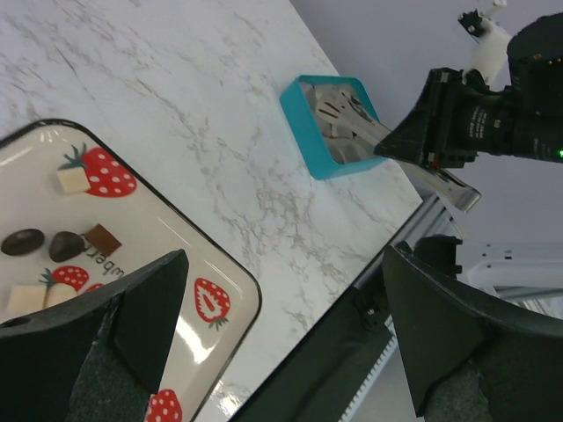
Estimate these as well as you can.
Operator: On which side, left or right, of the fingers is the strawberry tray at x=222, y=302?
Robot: Left, I think.
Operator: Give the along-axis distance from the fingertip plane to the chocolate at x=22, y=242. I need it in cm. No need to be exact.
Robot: About 11 centimetres.
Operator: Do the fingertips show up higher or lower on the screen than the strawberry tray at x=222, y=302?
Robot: The fingertips are higher in the picture.
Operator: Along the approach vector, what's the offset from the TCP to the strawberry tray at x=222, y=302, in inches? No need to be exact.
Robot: About 5 inches, forward only.
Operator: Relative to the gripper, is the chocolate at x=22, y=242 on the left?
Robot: Yes.
